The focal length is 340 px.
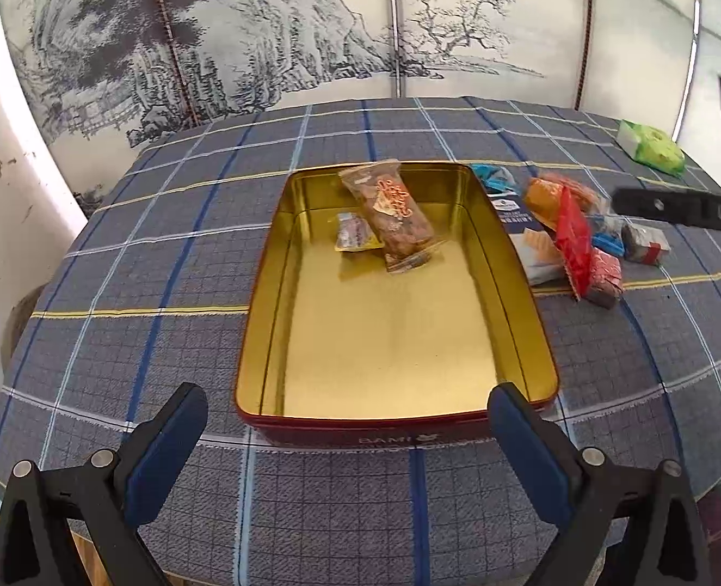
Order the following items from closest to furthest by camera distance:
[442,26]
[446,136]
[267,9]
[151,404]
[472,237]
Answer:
1. [151,404]
2. [472,237]
3. [446,136]
4. [267,9]
5. [442,26]

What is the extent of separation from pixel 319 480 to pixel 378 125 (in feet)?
1.588

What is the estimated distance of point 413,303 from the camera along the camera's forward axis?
25.3 centimetres

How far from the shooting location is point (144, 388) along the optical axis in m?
0.214

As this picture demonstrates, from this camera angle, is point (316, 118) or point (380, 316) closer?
point (380, 316)

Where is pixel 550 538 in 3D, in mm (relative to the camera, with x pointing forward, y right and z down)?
(134, 113, 144)

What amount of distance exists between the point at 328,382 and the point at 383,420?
0.073 metres

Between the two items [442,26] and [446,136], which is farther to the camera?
[442,26]

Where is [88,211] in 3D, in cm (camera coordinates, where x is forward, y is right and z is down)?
(76.1, -83.7, -25.1)

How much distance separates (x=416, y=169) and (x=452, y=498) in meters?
0.271

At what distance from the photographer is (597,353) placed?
20.9 centimetres

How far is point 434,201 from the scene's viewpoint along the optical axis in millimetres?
326

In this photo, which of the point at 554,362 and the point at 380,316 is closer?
the point at 554,362

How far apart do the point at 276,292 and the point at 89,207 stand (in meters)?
0.949

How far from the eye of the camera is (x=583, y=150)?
42.7 cm

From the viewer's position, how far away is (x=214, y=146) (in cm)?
48.9

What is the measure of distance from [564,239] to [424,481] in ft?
0.671

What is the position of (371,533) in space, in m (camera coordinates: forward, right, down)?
(0.152, 0.008, 0.133)

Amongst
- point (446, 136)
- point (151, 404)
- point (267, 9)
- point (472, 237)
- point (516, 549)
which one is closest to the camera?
point (516, 549)

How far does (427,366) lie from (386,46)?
70.1 centimetres

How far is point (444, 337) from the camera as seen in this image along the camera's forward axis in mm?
232

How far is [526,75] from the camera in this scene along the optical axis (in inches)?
24.30

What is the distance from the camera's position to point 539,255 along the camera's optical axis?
0.257 metres
